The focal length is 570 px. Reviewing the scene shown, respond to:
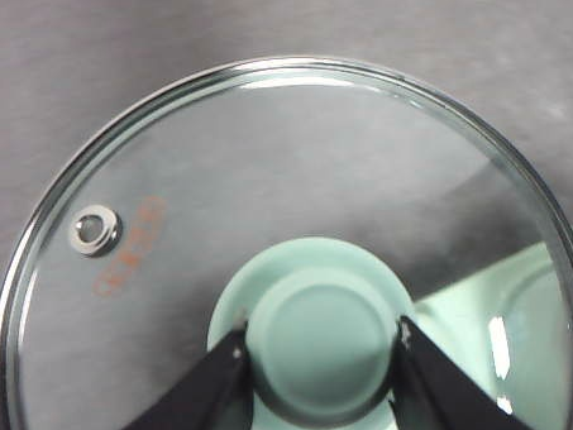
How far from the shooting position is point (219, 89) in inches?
6.47

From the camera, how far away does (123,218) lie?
159mm

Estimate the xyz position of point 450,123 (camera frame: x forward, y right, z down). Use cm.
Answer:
(16.6, 4.9, -2.7)

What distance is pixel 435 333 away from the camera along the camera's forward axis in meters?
0.16

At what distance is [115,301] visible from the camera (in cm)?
16.6

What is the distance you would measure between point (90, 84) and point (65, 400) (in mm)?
348

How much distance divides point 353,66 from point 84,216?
0.09 meters

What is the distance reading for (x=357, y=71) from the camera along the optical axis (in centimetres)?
16.7

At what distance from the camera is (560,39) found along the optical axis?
48.6cm

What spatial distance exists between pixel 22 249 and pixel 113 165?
3.1 cm

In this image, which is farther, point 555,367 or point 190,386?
point 555,367

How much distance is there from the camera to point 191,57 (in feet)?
1.54

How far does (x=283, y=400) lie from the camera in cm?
10.6

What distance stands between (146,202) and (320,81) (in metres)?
0.06

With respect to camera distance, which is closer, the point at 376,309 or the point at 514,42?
the point at 376,309

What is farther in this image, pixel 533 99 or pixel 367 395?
pixel 533 99

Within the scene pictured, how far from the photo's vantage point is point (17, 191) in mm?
431

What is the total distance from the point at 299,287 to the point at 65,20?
1.431 ft

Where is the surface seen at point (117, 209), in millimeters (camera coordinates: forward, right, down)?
(158, -45, -2)

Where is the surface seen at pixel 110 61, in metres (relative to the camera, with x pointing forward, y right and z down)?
(0.464, -0.139, -0.122)

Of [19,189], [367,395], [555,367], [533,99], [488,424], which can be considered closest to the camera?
[488,424]

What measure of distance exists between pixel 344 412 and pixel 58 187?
9.6 cm

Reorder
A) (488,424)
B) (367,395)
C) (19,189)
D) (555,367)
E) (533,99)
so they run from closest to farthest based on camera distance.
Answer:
(488,424) → (367,395) → (555,367) → (19,189) → (533,99)
